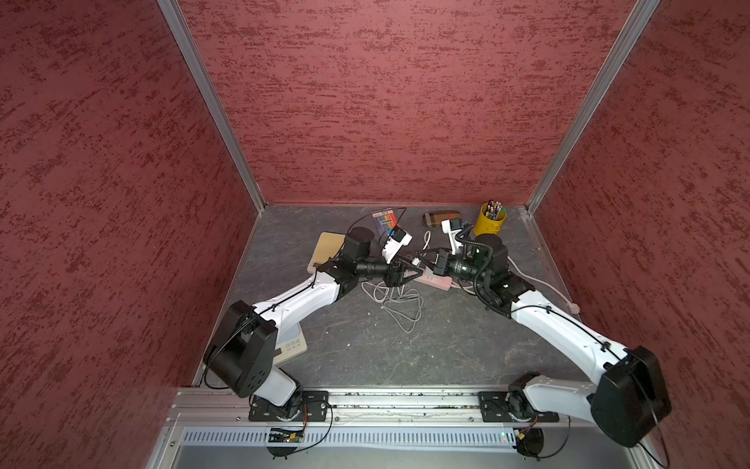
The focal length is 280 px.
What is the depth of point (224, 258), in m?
1.005
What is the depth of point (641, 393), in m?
0.439
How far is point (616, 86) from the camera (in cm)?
82.6
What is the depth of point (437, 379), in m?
0.803
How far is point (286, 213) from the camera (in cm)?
120.1
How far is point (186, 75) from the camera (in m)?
0.800
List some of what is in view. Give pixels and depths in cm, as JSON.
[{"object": "pens in cup", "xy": [494, 210], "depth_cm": 99.5}]
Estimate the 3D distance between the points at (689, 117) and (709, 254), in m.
0.300
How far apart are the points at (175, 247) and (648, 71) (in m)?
1.318
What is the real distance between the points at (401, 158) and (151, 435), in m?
1.065
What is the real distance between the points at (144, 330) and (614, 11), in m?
1.414
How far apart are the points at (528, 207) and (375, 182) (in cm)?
68.8
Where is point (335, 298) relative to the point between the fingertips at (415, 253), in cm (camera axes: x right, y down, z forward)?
-19.1, 8.7, -14.0
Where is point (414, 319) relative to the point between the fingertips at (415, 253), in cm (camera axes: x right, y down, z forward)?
1.3, 22.0, 14.2
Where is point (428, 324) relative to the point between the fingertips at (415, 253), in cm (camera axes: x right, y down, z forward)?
5.8, 23.8, 14.4
